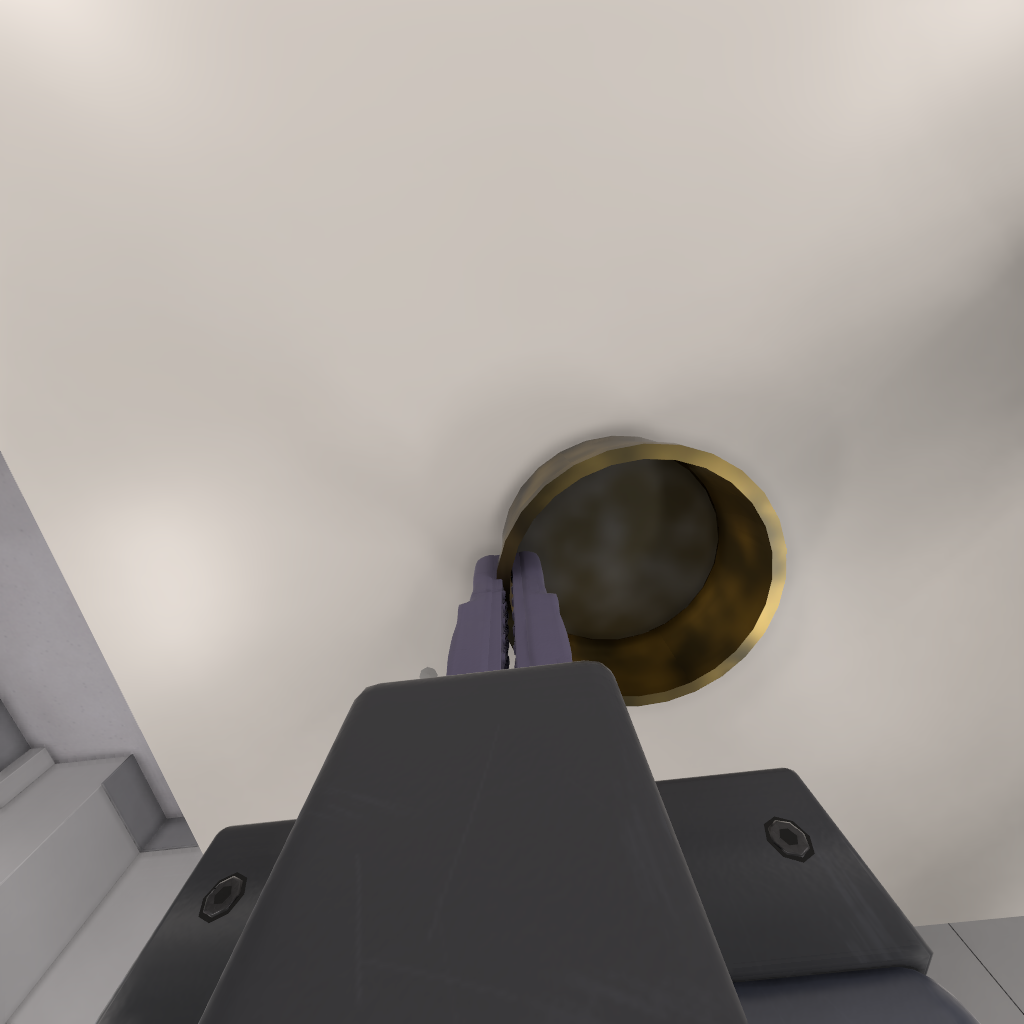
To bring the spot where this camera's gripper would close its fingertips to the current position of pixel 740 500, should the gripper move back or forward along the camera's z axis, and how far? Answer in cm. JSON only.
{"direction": "back", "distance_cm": 2.2}

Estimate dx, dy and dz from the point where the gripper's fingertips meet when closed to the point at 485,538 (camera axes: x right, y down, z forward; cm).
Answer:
(-1.1, -1.3, 1.6)

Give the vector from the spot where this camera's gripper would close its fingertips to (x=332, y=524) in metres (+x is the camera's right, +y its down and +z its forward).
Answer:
(-0.080, -0.019, 0.012)

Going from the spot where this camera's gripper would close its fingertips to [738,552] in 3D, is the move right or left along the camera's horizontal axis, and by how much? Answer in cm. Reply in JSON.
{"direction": "right", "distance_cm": 9.5}

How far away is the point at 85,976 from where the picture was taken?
1072 millimetres

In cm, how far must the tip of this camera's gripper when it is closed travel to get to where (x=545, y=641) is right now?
6.5

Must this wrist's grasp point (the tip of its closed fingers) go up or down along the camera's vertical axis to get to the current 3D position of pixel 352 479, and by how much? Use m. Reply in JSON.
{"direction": "up", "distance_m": 0.039}

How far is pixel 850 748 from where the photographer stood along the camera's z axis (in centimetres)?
22.4

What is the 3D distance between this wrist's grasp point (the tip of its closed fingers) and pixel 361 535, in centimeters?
7.0

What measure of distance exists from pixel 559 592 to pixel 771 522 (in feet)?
0.293

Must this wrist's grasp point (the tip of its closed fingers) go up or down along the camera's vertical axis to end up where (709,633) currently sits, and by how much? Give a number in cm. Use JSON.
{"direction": "down", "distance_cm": 2.7}

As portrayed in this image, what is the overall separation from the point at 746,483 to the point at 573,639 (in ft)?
0.338

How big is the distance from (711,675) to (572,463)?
0.336 feet

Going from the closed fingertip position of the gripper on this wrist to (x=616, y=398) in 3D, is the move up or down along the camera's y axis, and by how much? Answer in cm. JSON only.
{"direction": "up", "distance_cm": 7.2}

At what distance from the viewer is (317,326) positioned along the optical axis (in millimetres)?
155

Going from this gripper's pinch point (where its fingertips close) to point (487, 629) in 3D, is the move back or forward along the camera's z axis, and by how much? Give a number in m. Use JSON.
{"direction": "back", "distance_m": 0.055}

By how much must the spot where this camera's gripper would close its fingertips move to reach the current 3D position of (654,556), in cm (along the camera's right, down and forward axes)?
(6.6, -0.5, 1.4)

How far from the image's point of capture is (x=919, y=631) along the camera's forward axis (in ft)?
0.663

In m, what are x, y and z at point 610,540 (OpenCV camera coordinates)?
(0.044, 0.013, 0.178)

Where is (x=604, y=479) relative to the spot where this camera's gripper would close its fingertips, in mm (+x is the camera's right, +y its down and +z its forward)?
(41, -39, 2)
